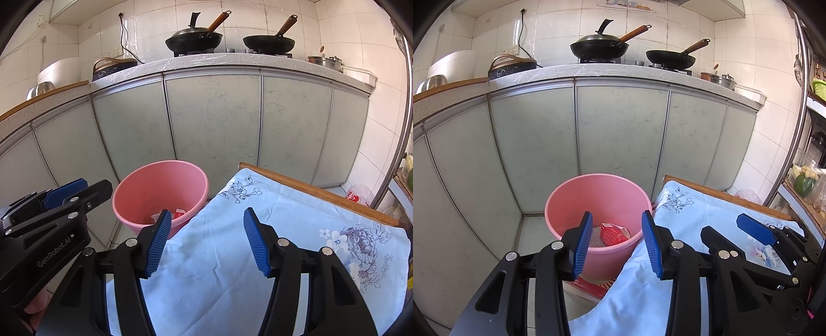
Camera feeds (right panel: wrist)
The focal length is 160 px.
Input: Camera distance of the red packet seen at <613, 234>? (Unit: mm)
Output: 345
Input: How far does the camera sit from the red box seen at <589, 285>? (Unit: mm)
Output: 368
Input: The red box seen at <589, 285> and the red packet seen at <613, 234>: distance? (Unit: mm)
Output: 194
